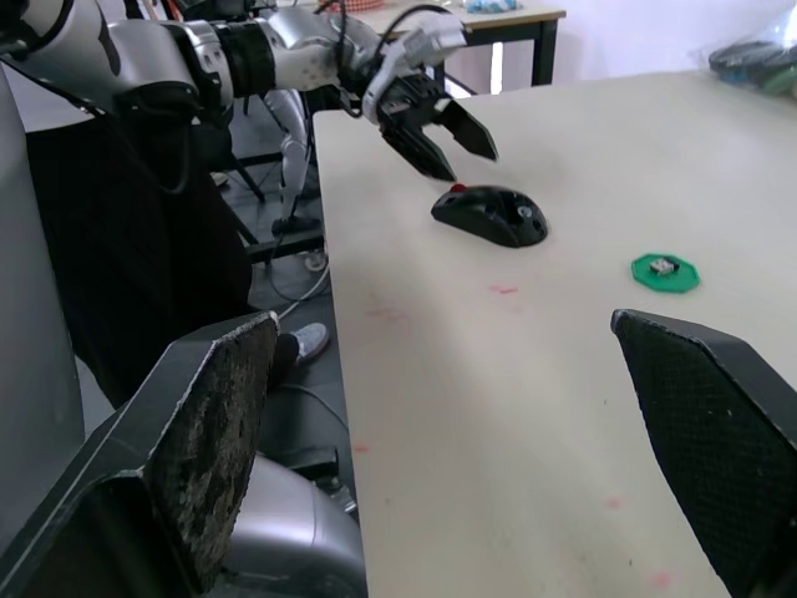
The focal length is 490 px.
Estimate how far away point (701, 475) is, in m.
0.075
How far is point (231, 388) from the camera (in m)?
0.076
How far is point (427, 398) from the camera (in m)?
0.301
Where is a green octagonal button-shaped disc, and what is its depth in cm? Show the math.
Location: (663, 273)
Opposite edges: (633, 273), (697, 273)
Size in the image = 697 - 633 = 64 px
Actual size ≈ 4.7 cm
Depth = focal length * actual size / size in the image = 490 * 4.7 / 64 = 36.0 cm
